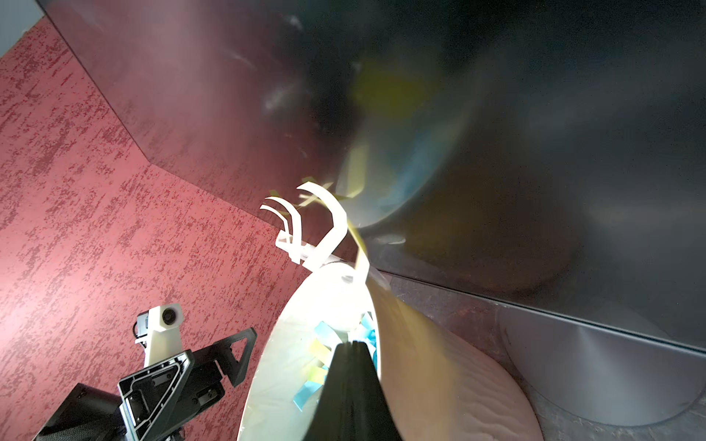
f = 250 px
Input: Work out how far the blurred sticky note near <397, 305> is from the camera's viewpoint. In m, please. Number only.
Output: 0.250
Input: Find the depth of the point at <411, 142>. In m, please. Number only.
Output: 0.088
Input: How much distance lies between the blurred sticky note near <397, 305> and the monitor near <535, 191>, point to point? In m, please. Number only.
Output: 0.189
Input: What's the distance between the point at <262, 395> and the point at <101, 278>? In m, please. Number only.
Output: 0.517
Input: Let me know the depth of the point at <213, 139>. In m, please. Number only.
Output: 0.165
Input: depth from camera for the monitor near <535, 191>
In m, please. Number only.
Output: 0.086
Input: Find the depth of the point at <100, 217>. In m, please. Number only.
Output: 0.576
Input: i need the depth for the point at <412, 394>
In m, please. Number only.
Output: 0.190
